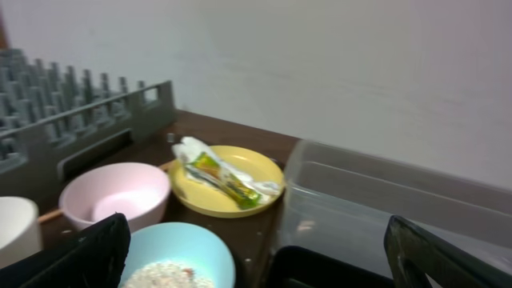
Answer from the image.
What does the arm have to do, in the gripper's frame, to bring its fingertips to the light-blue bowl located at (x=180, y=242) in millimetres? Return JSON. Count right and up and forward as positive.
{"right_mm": -80, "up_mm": -143, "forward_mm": 137}
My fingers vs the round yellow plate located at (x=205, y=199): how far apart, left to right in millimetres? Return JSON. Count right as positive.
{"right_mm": -74}
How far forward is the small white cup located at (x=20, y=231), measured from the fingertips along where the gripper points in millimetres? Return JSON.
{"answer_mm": 92}
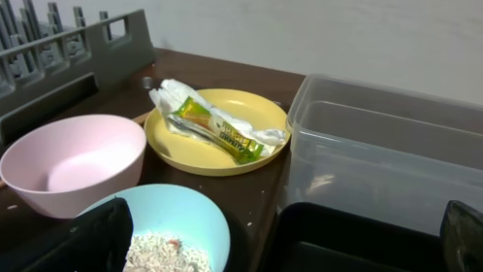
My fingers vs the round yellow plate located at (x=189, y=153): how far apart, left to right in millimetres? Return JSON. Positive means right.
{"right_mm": -114}
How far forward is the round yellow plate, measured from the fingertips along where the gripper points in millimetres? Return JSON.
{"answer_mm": 253}
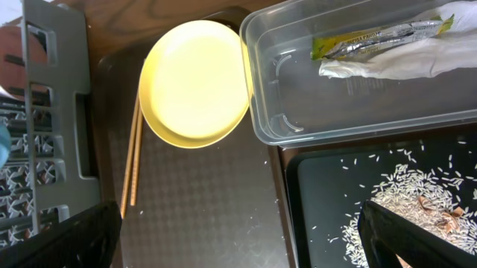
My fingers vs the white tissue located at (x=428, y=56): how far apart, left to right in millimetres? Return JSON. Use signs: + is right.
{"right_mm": 202}
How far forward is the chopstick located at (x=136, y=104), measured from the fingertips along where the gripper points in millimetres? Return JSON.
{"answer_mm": 310}
